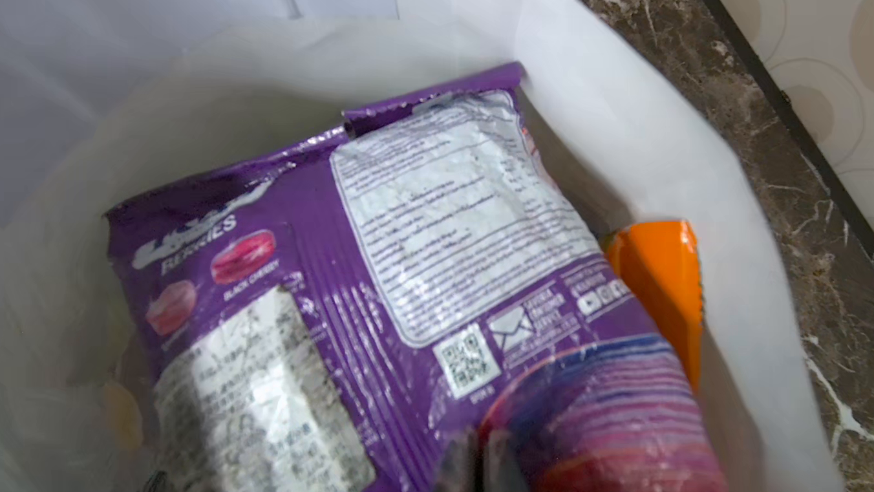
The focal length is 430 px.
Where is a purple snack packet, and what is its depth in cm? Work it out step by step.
Position in the image: (378, 295)
Edges: (163, 460), (648, 317)
Size in pixels = sqrt((648 - 163)^2 + (460 - 317)^2) = 506 px
True size: about 11.3 cm
Depth = focal length * true size / size in pixels = 430 * 11.3 / 506 = 9.6 cm
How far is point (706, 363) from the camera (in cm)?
10.4
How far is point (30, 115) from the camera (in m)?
0.107
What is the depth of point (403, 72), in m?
0.143
